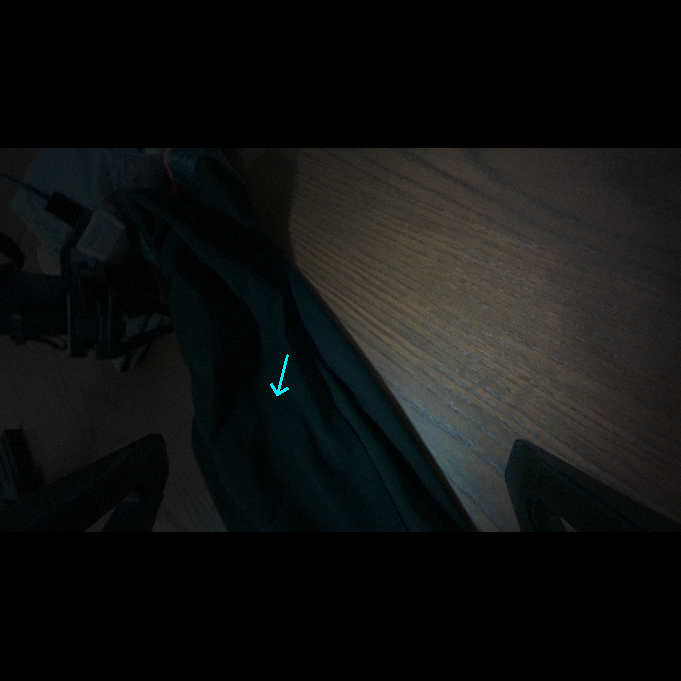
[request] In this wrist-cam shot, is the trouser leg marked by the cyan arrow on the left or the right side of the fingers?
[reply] left
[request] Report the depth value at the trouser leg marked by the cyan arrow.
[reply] roughly 0.307 m
